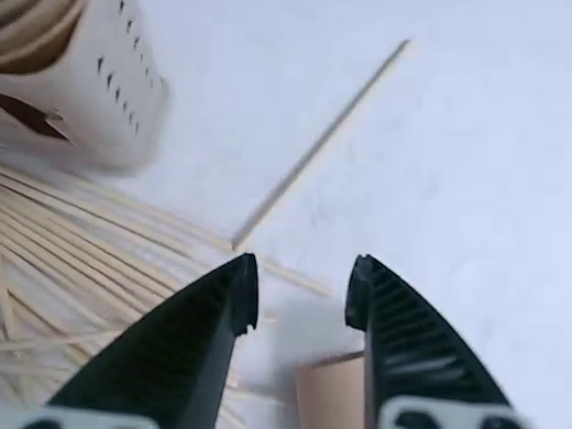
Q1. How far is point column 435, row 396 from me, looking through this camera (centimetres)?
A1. 8.3

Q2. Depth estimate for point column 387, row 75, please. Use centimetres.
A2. 33.7

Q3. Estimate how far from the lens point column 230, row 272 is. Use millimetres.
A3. 125

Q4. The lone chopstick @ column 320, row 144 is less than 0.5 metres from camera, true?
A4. Yes

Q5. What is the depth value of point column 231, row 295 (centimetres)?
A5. 11.9

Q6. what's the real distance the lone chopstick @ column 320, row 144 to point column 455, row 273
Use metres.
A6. 0.121

